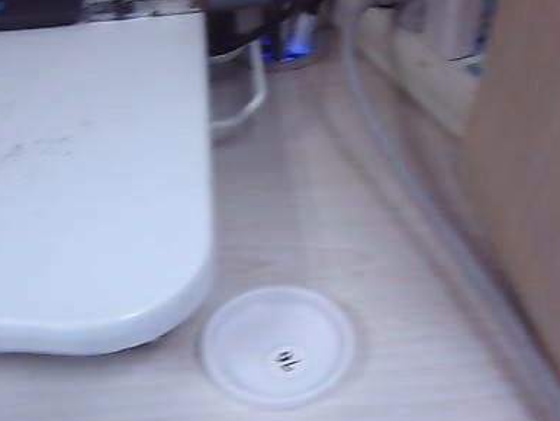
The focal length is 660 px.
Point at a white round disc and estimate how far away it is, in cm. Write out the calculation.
Location: (276, 349)
Endpoints: (199, 347), (356, 347)
Span in pixels = 356 - 199 = 157 px
Actual span ~ 7.2 cm
Distance from the camera = focal length * actual span / span in pixels = 660 * 7.2 / 157 = 30.3 cm
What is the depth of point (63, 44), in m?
0.422
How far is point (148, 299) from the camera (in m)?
0.258
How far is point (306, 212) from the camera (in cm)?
37.3
